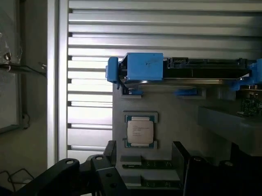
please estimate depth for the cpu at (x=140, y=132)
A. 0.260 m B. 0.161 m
A.
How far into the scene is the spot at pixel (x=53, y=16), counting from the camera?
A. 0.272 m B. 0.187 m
A.
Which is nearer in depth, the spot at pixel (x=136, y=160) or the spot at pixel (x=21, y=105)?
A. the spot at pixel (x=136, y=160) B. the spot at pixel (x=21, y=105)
A.
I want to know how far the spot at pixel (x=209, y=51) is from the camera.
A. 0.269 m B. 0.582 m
A.
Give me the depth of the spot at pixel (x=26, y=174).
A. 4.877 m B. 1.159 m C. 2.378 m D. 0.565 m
B.
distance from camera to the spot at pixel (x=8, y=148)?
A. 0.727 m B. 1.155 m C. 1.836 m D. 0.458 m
B.
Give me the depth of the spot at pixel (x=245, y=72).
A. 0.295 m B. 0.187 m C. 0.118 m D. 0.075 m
C.
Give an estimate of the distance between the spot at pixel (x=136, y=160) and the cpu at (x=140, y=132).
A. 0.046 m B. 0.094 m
A.
